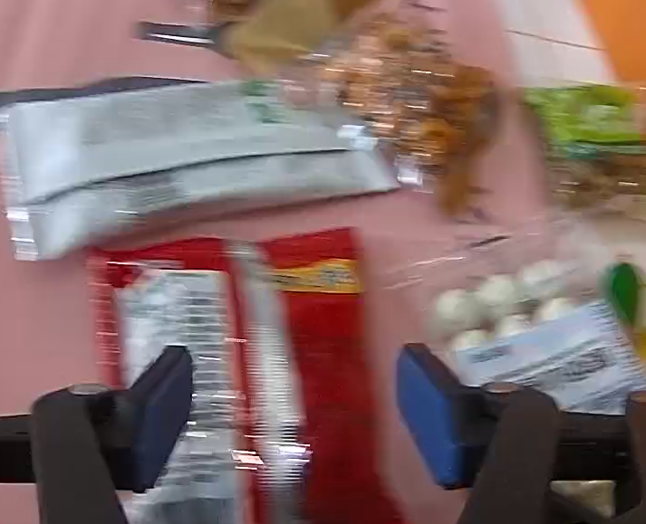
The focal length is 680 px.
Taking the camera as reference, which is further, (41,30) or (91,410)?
(41,30)

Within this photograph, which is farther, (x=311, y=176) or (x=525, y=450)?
(x=311, y=176)

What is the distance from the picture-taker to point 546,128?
0.279 m

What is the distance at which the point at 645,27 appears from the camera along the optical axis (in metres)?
0.303

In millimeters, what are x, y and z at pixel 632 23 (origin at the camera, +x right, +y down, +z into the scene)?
(165, -122, 313)

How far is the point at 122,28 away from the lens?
0.268 metres

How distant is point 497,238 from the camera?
0.861 feet

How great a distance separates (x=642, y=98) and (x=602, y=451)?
0.896ft

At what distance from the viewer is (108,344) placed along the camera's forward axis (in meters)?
0.196

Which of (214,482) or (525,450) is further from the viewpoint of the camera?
(214,482)

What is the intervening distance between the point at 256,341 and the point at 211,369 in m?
0.016

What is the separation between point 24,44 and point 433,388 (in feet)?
0.747

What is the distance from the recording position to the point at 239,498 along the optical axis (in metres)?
0.173

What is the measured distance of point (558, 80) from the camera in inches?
12.61

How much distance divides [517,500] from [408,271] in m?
0.174

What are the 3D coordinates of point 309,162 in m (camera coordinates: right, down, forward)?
(-0.005, -0.036, 0.246)

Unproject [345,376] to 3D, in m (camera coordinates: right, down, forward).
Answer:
(0.007, 0.034, 0.202)

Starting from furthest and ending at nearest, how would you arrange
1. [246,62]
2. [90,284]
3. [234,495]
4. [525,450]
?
[246,62] > [90,284] > [234,495] > [525,450]

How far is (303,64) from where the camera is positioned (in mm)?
266

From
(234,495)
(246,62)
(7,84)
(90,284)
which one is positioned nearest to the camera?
(234,495)

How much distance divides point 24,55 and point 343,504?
0.692 feet

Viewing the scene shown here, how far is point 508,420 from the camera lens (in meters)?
0.094

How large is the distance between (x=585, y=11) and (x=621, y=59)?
47 mm
